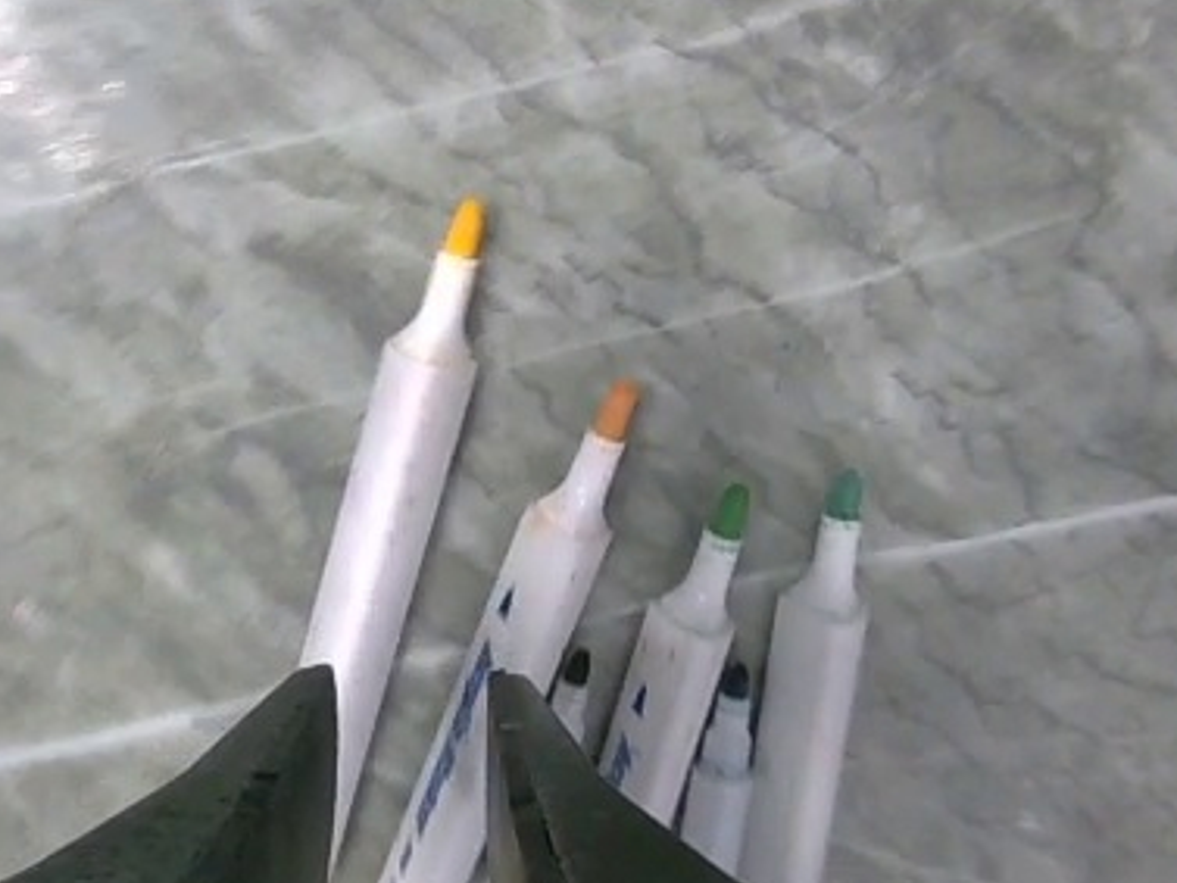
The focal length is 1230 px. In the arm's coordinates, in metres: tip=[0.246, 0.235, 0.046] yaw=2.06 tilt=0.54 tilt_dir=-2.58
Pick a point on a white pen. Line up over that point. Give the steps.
White pen: at (419, 391)
Where the gripper would land: (424, 602)
Gap right in the picture ≈ 0.000 m
Gap up in the picture ≈ 0.032 m
Picture right, in the arm's axes = (cos(yaw), sin(yaw)) = (cos(2.06), sin(2.06)) = (-0.470, 0.883)
Picture up, in the arm's axes = (-sin(yaw), cos(yaw)) = (-0.883, -0.470)
Move = gap right * picture right + gap up * picture up = 0.000 * (-0.470, 0.883) + 0.032 * (-0.883, -0.470) = (-0.028, -0.015) m
Target = tip + move = (0.246, 0.235) + (-0.028, -0.015) = (0.218, 0.220) m
Length of the move = sqrt((-0.028)^2 + (-0.015)^2) = 0.032 m
Already lined up (within 0.02 m)? 0.032 >= 0.02, so no
